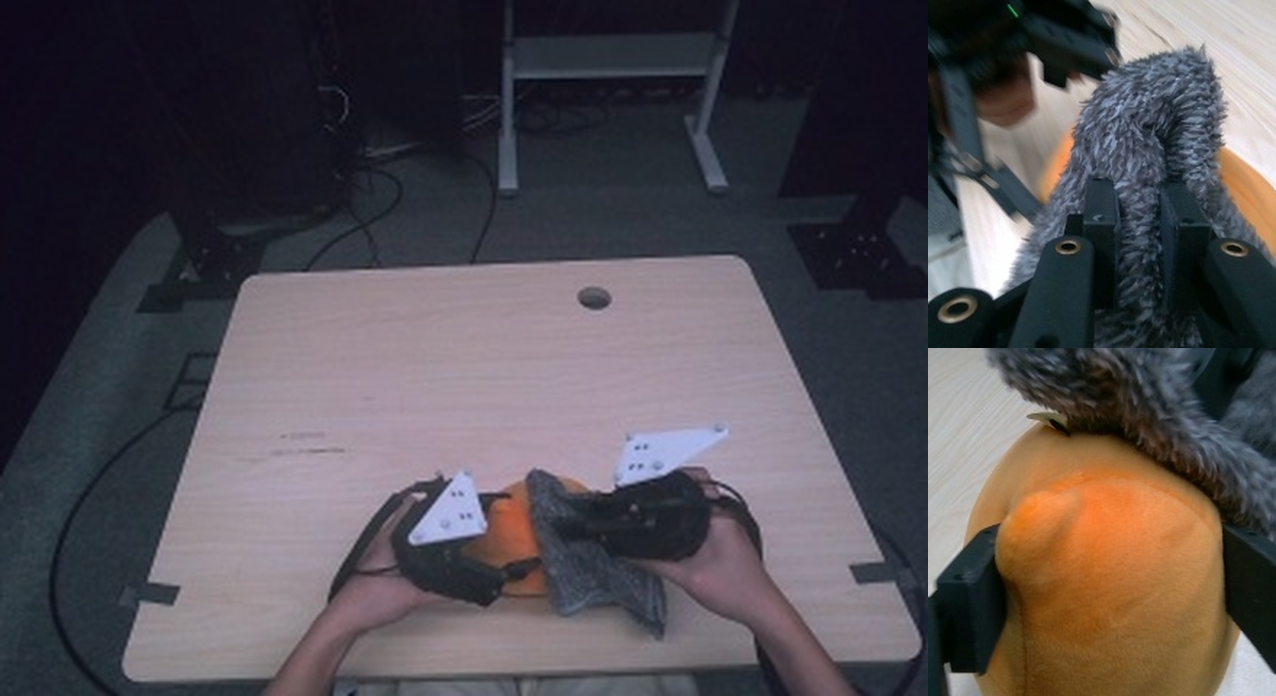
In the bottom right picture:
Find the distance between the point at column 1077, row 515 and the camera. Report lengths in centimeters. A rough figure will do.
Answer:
Roughly 7 cm
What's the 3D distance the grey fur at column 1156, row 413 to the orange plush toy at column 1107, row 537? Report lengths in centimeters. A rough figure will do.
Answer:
Roughly 3 cm
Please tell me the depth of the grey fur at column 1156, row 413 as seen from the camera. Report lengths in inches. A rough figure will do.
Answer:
Roughly 3 in
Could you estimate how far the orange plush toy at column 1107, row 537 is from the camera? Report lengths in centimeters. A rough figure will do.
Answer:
Roughly 7 cm
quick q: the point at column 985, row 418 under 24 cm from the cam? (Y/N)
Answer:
N
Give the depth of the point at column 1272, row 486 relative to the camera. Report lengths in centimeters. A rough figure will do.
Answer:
Roughly 9 cm
